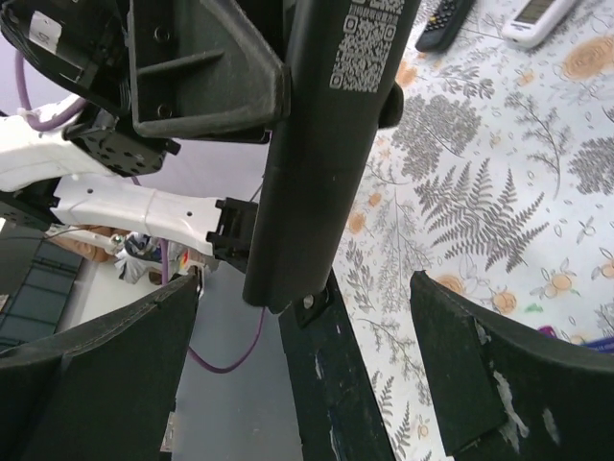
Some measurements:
So how far away from us is pixel (288, 291) in this picture in metres?

It's 0.148m away.

So how far away from us is pixel (226, 237) in this picture in metres?

It's 0.458m away.

So how far away from us is pixel (472, 63) in this picture in metres?

It's 0.428m away.

So how far away from us is pixel (62, 272) in this picture in metres?

It's 2.210m away.

So how far away from us is pixel (213, 213) in this picture in metres?

It's 0.469m away.

So how far away from us is pixel (89, 443) in this picture in metres?

It's 0.076m away.

